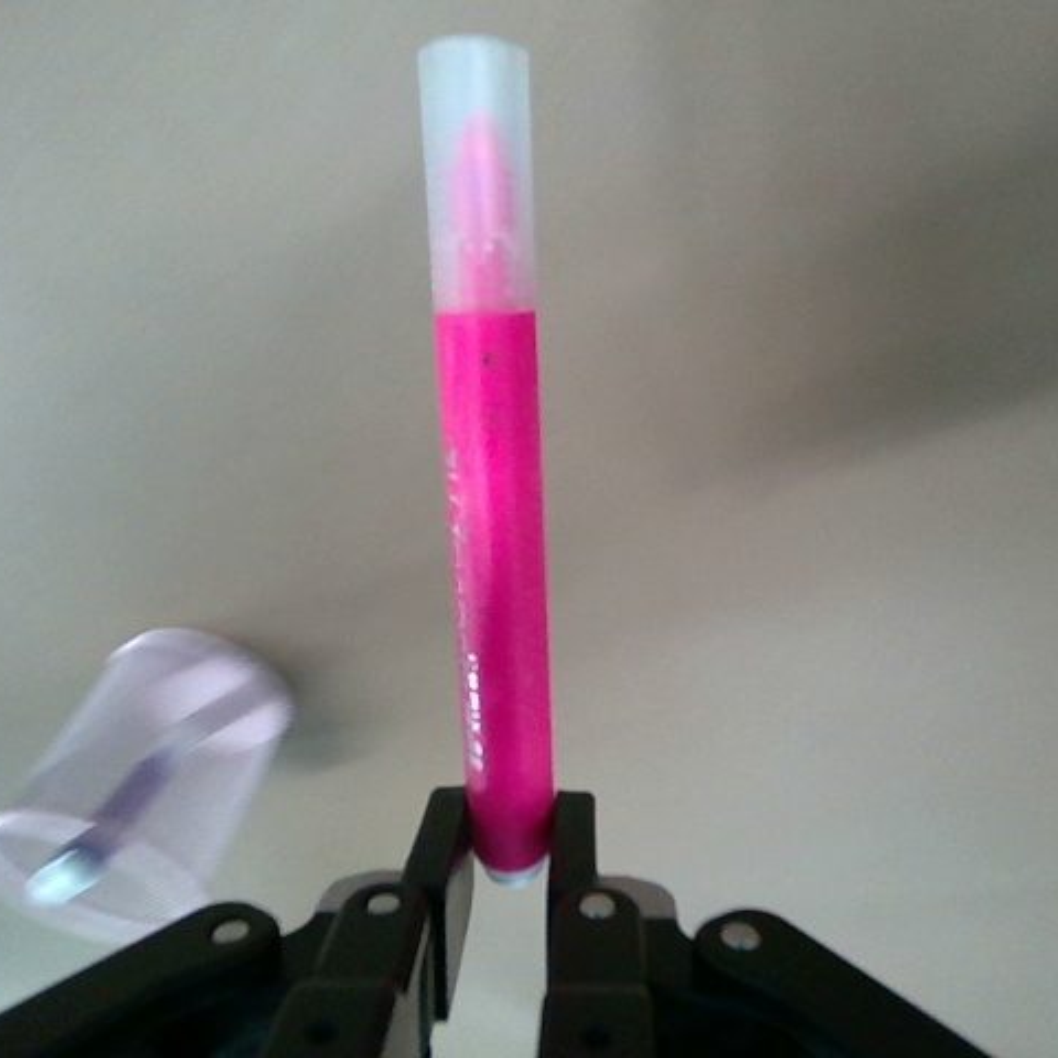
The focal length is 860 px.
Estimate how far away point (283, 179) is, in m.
0.238
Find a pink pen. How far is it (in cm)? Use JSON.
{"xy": [492, 530], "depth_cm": 12.9}
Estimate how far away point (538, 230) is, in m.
0.235
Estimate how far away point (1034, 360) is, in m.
0.236
